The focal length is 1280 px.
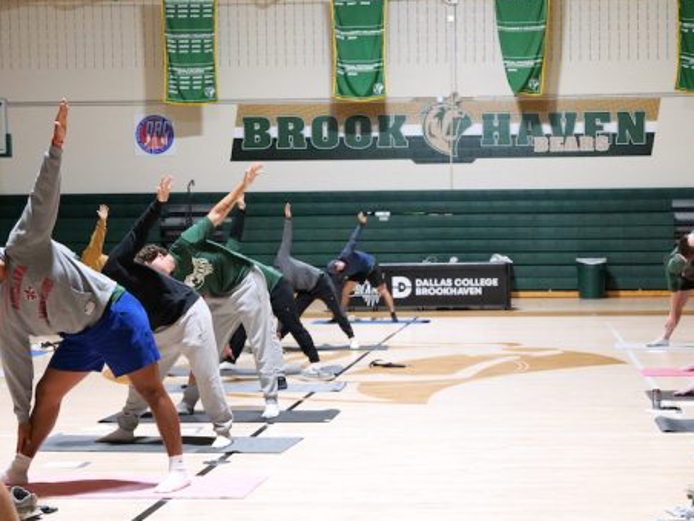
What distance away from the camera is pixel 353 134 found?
20.8m

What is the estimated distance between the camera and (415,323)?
17694mm

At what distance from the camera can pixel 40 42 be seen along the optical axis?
21413 millimetres

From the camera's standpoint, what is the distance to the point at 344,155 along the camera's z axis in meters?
20.8

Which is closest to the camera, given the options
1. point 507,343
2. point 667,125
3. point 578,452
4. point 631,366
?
point 578,452

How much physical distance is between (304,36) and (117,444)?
1299 centimetres

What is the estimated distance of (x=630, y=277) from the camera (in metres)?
20.3

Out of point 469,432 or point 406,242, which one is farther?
point 406,242

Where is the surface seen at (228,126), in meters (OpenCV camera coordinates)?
(-1.88, -2.13, 21.10)

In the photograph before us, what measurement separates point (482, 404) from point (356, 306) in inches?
407

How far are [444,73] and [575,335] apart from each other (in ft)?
21.9

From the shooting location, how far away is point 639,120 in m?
20.0

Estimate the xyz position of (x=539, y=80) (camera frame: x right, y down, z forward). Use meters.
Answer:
(3.05, -2.83, 20.21)

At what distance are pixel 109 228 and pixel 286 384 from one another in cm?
1022

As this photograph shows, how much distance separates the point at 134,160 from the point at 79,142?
0.94 meters

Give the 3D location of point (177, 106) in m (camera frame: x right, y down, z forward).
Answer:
(-2.69, -2.45, 21.19)

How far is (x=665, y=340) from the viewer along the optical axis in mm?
13926

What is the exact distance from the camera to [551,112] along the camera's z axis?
66.9 ft

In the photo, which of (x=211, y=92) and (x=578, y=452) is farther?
(x=211, y=92)

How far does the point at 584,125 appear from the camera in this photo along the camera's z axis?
66.5ft

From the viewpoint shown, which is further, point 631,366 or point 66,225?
point 66,225

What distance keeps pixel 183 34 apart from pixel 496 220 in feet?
18.9

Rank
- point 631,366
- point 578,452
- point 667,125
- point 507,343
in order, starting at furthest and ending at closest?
point 667,125
point 507,343
point 631,366
point 578,452
